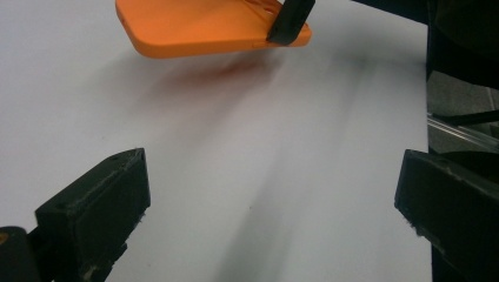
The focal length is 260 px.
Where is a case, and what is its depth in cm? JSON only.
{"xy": [200, 27], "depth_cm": 18.2}
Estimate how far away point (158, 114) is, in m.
0.218
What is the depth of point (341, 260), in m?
0.169
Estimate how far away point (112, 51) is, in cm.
25.8
